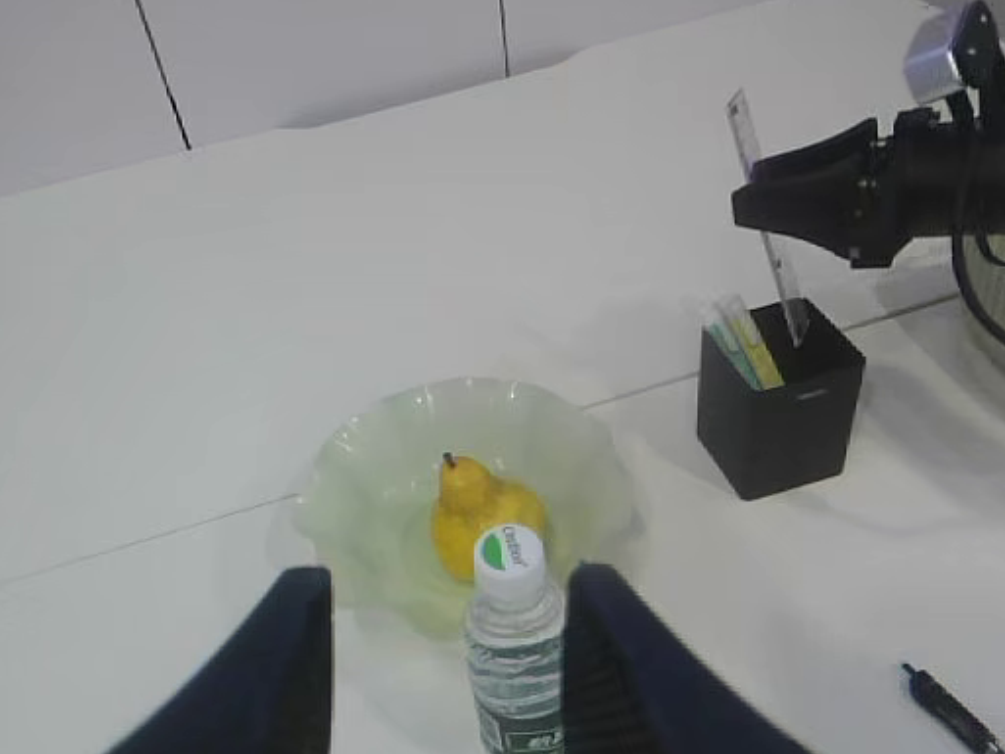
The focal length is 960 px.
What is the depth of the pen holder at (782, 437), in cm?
66.1
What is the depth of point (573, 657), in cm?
11.1
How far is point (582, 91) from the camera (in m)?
1.124
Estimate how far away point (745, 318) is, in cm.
63.2
